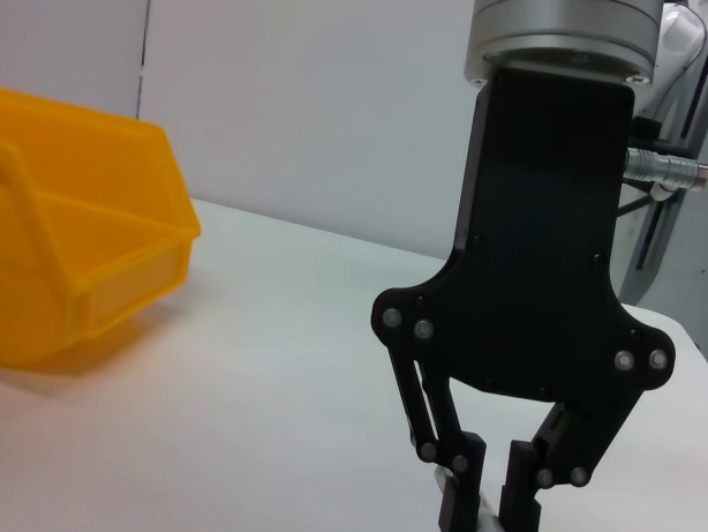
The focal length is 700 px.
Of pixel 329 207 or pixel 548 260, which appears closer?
pixel 548 260

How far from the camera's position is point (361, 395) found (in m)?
0.420

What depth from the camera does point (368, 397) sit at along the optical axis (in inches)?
16.48

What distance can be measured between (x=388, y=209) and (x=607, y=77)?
1.916 feet

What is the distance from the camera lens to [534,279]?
18.3cm

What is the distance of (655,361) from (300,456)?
0.669 ft

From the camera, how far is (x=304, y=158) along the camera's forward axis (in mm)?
757

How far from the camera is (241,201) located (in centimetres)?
77.9

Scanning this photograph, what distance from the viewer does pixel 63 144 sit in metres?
0.455

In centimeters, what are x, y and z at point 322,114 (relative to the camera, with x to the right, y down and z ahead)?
(-3.3, -16.0, 74.2)

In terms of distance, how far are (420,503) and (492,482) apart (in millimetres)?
50

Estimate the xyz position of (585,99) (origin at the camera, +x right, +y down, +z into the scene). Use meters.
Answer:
(0.058, -0.042, 0.178)

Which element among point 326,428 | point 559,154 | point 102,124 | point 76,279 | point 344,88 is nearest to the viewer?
point 559,154

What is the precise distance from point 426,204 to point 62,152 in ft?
1.307

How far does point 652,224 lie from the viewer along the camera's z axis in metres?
1.871

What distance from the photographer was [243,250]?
63.6 centimetres

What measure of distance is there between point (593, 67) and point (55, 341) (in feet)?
0.936

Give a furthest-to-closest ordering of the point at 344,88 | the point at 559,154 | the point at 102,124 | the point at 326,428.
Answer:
the point at 344,88, the point at 102,124, the point at 326,428, the point at 559,154

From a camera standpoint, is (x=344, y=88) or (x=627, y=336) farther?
(x=344, y=88)

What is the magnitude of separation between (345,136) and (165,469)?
49.2 cm

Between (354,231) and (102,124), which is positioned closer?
(102,124)

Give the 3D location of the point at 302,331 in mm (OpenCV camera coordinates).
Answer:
(-36, 46, 490)

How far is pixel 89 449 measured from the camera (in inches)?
12.52
